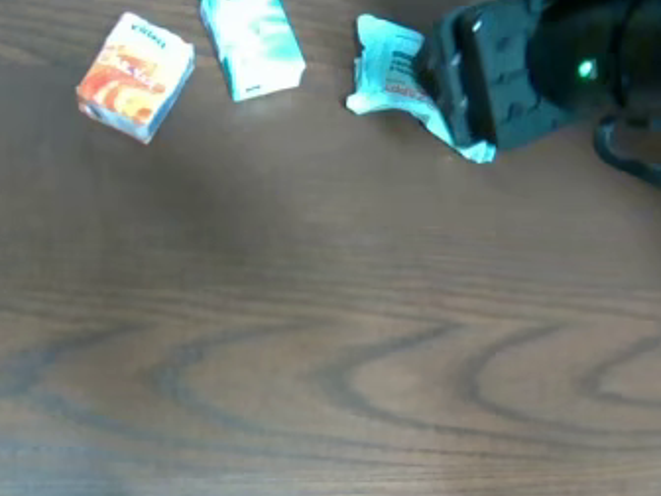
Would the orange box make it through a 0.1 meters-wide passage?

Yes.

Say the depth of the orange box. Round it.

0.41 meters.

